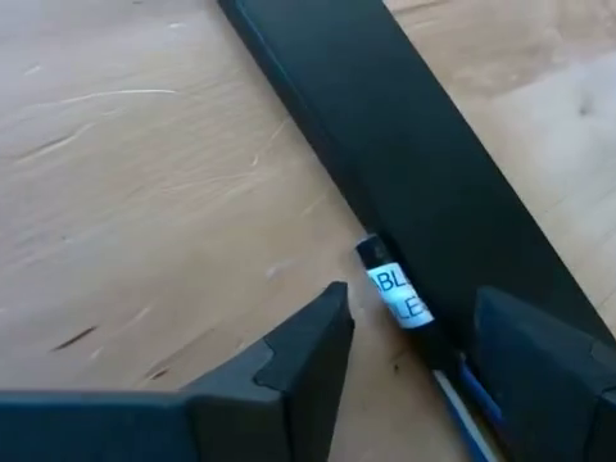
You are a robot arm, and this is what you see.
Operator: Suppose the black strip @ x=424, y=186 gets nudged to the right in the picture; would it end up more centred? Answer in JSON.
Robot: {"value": "no"}
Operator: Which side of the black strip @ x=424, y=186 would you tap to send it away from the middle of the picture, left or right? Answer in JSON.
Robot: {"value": "left"}
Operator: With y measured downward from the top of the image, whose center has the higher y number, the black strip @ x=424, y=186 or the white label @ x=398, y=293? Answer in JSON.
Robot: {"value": "the white label"}
